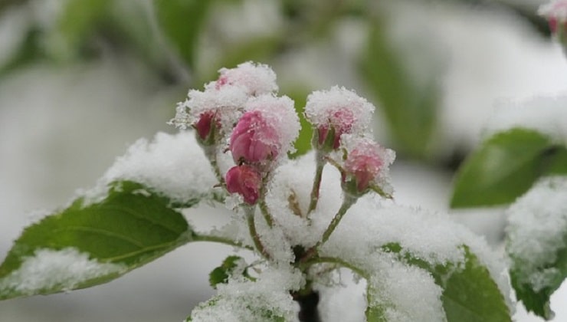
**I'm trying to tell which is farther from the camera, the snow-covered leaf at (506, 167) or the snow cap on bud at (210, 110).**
the snow-covered leaf

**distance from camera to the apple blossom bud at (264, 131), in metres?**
0.230 m

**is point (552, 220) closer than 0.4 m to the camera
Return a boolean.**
true

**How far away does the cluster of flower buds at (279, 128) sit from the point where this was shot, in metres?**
0.234 m

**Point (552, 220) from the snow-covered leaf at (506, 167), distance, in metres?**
0.042 m

